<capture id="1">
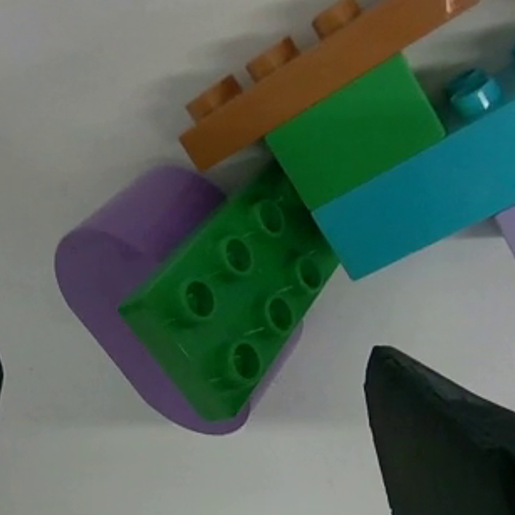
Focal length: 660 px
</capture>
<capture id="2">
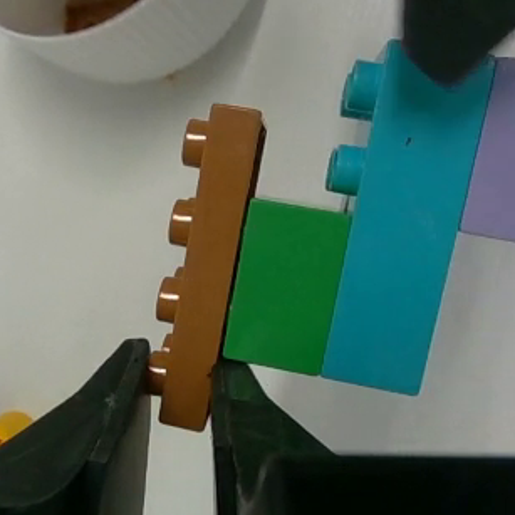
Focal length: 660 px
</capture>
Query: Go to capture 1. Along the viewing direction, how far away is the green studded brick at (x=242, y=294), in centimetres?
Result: 13.8 cm
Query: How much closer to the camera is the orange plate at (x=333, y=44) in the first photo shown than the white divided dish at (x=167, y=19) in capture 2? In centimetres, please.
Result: 16.5 cm
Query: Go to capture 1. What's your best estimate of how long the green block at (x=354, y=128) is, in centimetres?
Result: 3.1 cm
